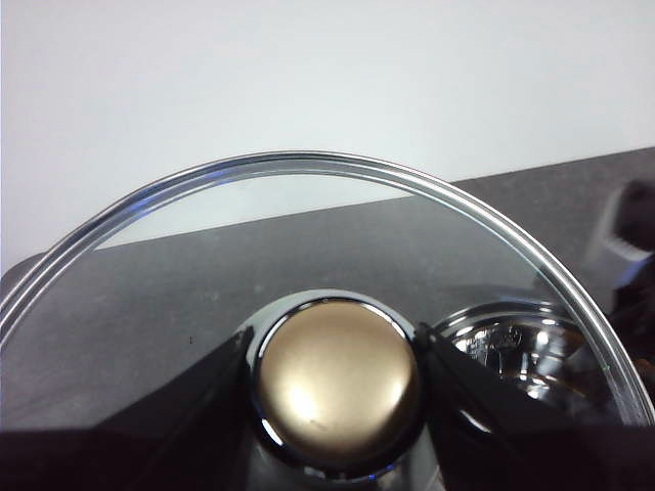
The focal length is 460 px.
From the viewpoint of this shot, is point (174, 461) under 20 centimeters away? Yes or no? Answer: yes
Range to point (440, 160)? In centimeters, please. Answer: about 86.2 centimeters
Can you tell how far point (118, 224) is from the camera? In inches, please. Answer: about 6.1 inches
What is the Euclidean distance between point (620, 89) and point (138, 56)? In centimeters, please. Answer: about 81.8 centimeters
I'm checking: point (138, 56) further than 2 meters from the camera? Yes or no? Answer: no
